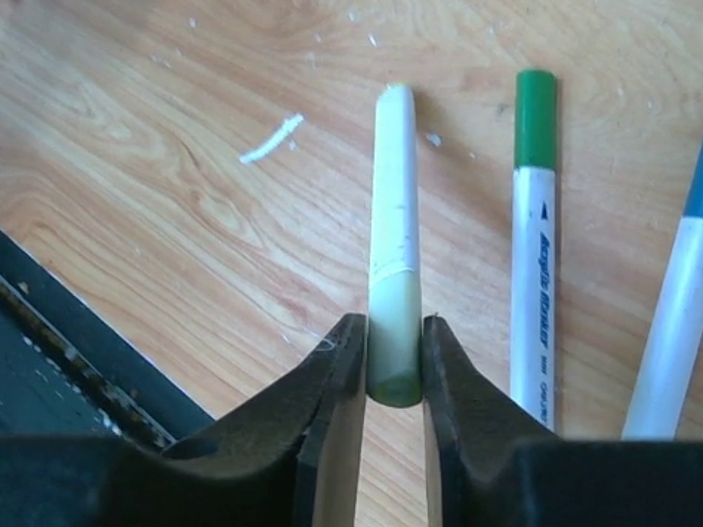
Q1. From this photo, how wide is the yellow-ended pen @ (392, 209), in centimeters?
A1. 1.2 centimeters

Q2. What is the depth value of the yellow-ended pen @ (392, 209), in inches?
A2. 6.9 inches

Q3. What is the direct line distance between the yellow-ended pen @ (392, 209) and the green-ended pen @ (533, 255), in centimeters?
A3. 4.5 centimeters

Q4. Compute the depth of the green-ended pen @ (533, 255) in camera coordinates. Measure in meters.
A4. 0.189 meters

